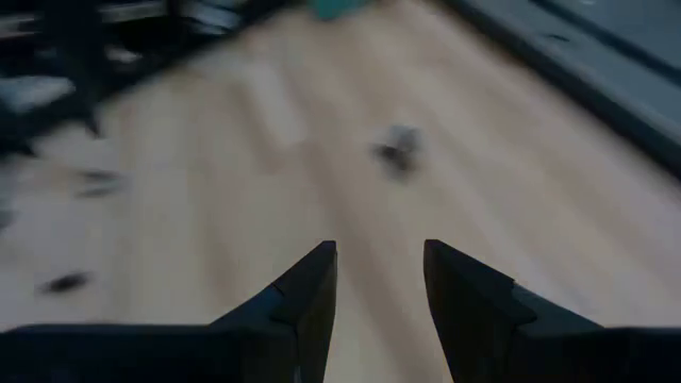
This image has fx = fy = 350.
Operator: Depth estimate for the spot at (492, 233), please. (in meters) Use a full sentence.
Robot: The spot at (492, 233) appears at a camera distance of 0.298 meters.
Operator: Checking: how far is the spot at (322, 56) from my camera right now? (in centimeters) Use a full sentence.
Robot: From the viewpoint of this photo, the spot at (322, 56) is 49.6 centimeters away.
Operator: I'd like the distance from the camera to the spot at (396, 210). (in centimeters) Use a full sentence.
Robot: The spot at (396, 210) has a depth from the camera of 33.4 centimeters.
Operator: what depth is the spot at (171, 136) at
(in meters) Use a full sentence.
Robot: In this image, the depth of the spot at (171, 136) is roughly 0.491 meters.
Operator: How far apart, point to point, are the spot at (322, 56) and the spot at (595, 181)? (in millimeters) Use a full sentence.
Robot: Going straight from the spot at (322, 56) to the spot at (595, 181) covers 368 millimeters.
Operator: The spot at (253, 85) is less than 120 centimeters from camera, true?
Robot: Yes
